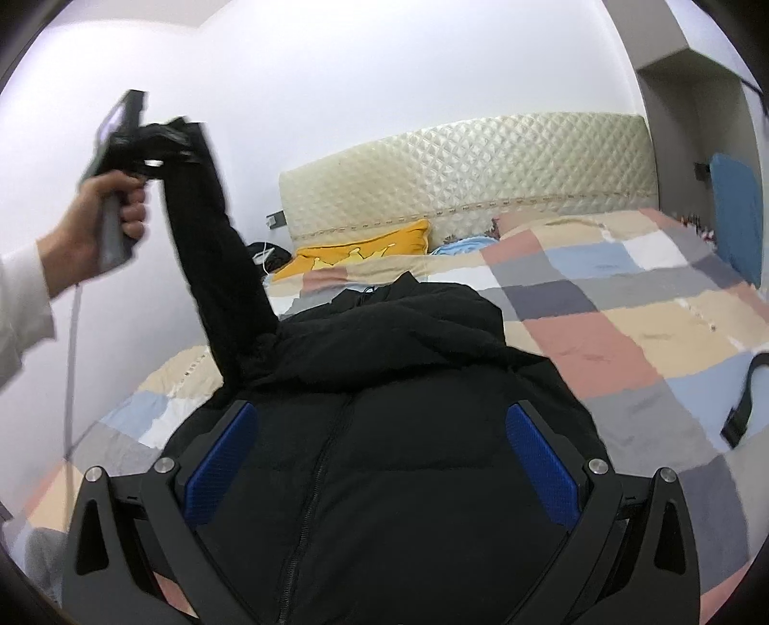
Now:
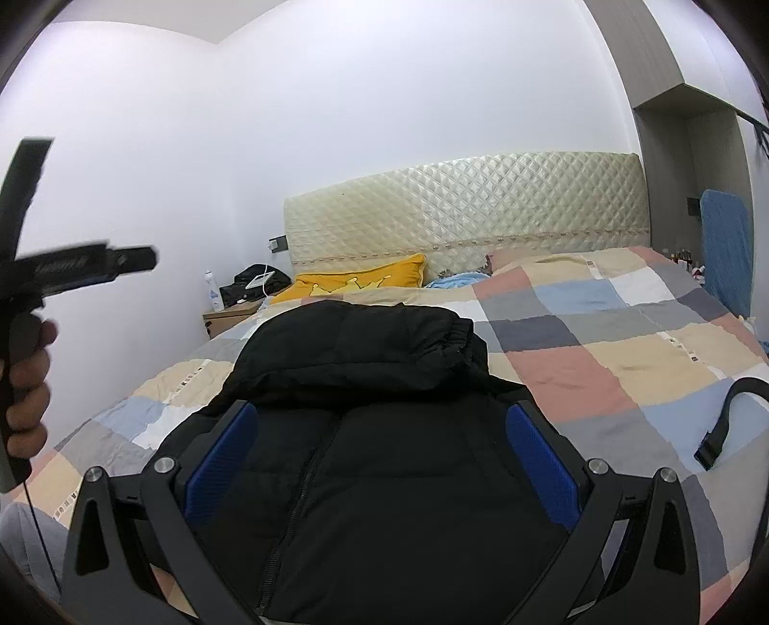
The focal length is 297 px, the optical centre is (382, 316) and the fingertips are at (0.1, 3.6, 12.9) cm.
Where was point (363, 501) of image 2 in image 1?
[385, 497]
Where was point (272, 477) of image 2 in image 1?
[284, 473]
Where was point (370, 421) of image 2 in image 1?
[385, 404]
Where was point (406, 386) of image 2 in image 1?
[421, 365]
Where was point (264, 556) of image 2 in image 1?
[281, 564]
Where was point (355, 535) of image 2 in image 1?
[379, 536]
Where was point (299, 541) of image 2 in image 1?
[318, 546]
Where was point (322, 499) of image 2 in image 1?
[341, 496]
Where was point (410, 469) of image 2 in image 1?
[434, 458]
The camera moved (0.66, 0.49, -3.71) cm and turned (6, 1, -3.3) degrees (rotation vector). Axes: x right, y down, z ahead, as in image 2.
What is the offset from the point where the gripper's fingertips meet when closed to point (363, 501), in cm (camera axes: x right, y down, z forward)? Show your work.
Same point in image 1: (385, 497)
Lens distortion: large, but it has little effect on this depth
With the camera's turn undone = (385, 497) rotated by (-6, -1, 3.3) degrees = (368, 542)
Shift in y = 542 - 501 = 41 px
Pixels from centre = 542 - 316 = 226 px
Depth = (focal length * move down - pixels from centre * move ahead) / shift = (297 * 0.49 - 226 * (-3.71)) / 41 = (145.53 - (-838.46)) / 41 = 983.99 / 41 = 24.0 cm
Right of the camera ≈ -1.8 cm
Down from the camera ≈ 17.4 cm
From the fingertips = (right, down, depth) - fingertips = (-1.8, 17.4, 24.0) - (0.1, 3.6, 12.9) = (-1.9, 13.8, 11.1) cm
Is that point where the fingertips would close? no
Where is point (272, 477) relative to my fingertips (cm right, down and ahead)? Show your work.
Same point in image 1: (284, 473)
Lens distortion: too large to triangulate
Estimated depth ≈ 28.5 cm
Right of the camera ≈ -12.5 cm
Down from the camera ≈ 18.3 cm
From the fingertips = (right, down, depth) - fingertips = (-12.5, 18.3, 28.5) - (0.1, 3.6, 12.9) = (-12.6, 14.7, 15.6) cm
Is that point where the fingertips would close? no
